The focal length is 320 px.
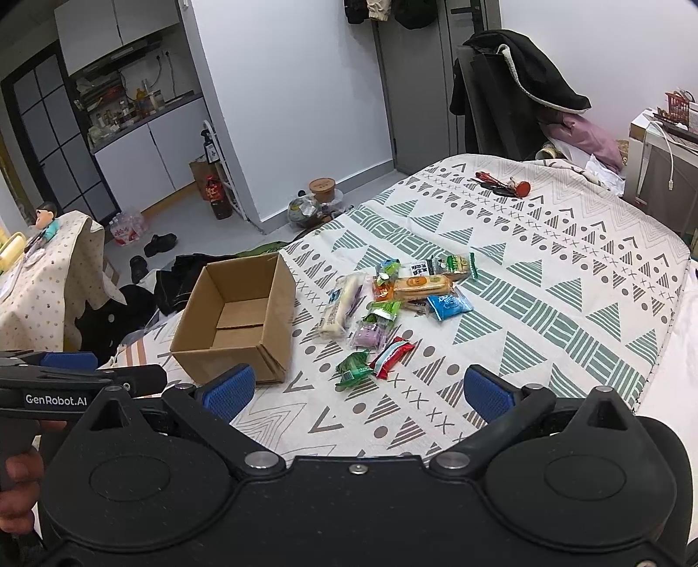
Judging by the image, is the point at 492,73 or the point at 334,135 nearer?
the point at 492,73

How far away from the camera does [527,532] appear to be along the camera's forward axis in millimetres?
34

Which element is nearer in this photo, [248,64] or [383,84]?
[248,64]

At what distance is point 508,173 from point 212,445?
870mm

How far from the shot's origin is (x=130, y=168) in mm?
1928

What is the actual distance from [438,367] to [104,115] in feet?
9.893

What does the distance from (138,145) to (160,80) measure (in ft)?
2.469

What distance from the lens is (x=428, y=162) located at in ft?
5.570

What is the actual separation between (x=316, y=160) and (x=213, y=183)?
65.3 cm

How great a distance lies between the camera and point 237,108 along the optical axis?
123.1 centimetres

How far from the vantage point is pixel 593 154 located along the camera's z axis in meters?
0.716

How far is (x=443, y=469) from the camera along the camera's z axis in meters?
0.053

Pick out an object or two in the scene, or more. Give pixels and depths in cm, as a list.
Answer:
- kitchen counter (151, 117): 184.6 cm

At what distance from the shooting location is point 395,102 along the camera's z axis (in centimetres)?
161.9

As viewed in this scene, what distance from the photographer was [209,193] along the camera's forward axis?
68.42 inches

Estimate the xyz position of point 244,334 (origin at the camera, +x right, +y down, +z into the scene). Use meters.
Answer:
(-0.193, 0.083, 0.531)

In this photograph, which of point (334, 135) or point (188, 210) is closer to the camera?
point (334, 135)

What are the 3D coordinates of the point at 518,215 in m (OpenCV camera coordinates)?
(0.344, -0.151, 0.625)
